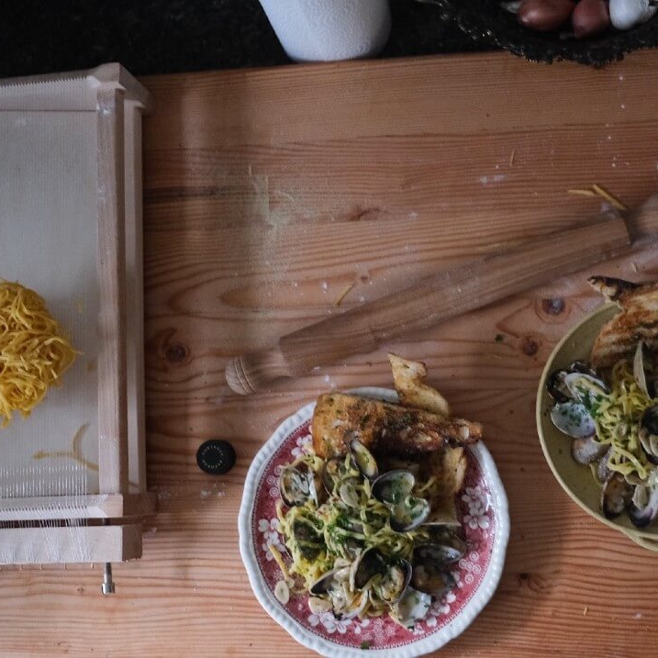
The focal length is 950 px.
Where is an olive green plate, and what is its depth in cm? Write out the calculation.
Position in the image: (561, 442)
Opposite edges: (563, 337), (647, 548)
Apparent size = √((647 − 563)² + (548 − 337)²) = 227 px
Actual size ≈ 20.7 cm
Distance from the camera = focal length × actual size / apparent size = 950 × 20.7 / 227 = 86.6 cm
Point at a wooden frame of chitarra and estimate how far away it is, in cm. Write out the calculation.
Position in the image: (116, 346)
Opposite edges: (27, 562), (50, 77)
Apparent size = √((50 − 27)² + (562 − 77)²) = 486 px
Actual size ≈ 44.7 cm
Distance from the camera = focal length × actual size / apparent size = 950 × 44.7 / 486 = 87.4 cm
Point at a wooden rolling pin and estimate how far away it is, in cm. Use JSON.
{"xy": [455, 292], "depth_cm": 88.4}
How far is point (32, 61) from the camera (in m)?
1.000
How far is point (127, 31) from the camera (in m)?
0.993
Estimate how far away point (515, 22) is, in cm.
83.8
